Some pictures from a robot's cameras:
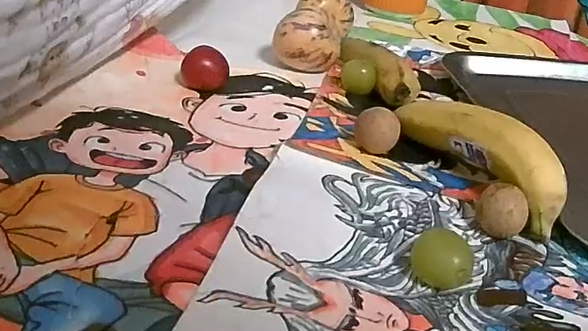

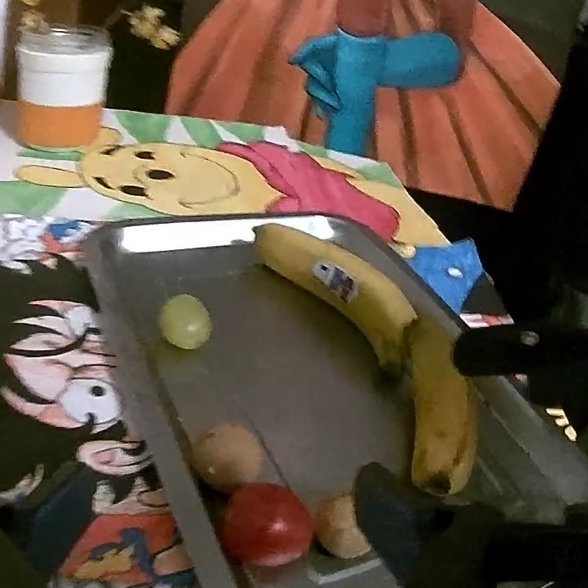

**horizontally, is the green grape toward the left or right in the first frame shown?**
right

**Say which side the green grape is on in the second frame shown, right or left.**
left

